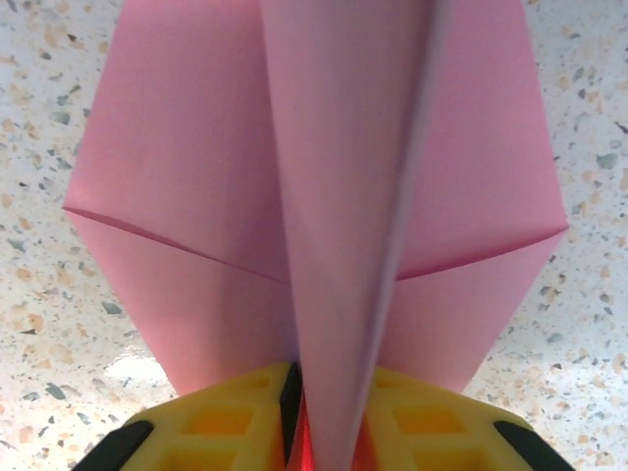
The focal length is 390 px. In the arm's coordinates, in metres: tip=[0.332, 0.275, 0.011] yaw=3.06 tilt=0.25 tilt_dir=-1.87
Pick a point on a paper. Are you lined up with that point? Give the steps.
Paper: pixel (230, 102)
Where the gripper would land: (321, 382)
Error right in the image ≈ -0.017 m
Error up in the image ≈ 0.064 m
Image right, in the arm's axes = (cos(yaw), sin(yaw)) = (cos(3.06), sin(3.06)) = (-0.997, 0.082)
Image up, in the arm's axes = (-sin(yaw), cos(yaw)) = (-0.082, -0.997)
Move = error right × image right + error up × image up = -0.017 × (-0.997, 0.082) + 0.064 × (-0.082, -0.997) = (0.012, -0.065) m
New position = tip + move = (0.332, 0.275) + (0.012, -0.065) = (0.344, 0.210) m
Distance to move = √(0.012² + (-0.065)²) = 0.066 m
Lined up (within 0.02 m)? 0.066 ≥ 0.02, so no
